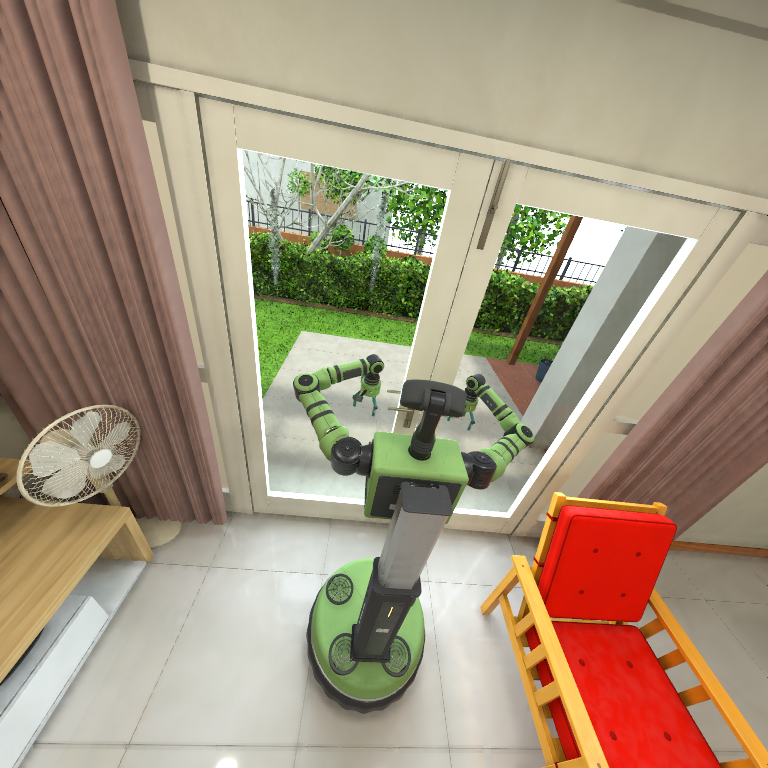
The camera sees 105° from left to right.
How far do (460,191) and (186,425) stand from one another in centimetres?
148.5

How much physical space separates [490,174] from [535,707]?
203.5 centimetres

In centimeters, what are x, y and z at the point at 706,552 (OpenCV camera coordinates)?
(250.0, 130.6, 226.3)

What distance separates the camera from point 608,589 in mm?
1308

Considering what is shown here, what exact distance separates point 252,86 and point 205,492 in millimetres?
1754

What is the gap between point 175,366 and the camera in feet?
3.894

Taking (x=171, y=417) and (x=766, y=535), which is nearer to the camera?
(x=171, y=417)

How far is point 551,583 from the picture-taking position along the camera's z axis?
1288mm

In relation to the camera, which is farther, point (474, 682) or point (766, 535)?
point (766, 535)

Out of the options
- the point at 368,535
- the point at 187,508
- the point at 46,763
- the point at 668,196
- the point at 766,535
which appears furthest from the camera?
the point at 766,535

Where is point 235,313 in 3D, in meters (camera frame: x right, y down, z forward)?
(-0.610, -0.290, 1.199)

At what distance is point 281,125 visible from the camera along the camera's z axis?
2.893 ft

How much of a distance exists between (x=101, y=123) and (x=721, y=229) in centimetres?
200.3

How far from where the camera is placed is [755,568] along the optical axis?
2219 millimetres

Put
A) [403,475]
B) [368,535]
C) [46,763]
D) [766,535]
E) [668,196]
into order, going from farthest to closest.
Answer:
[766,535] > [368,535] > [46,763] > [668,196] > [403,475]

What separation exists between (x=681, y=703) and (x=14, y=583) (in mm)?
2668

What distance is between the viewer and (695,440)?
4.702 ft

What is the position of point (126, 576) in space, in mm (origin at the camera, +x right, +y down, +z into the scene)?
(-1348, 1008, 1528)

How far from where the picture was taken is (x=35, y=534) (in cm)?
125.7

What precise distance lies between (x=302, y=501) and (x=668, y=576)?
259.9 centimetres

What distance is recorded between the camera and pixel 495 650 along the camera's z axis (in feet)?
5.067

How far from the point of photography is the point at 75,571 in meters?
1.173

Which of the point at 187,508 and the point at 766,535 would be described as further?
the point at 766,535
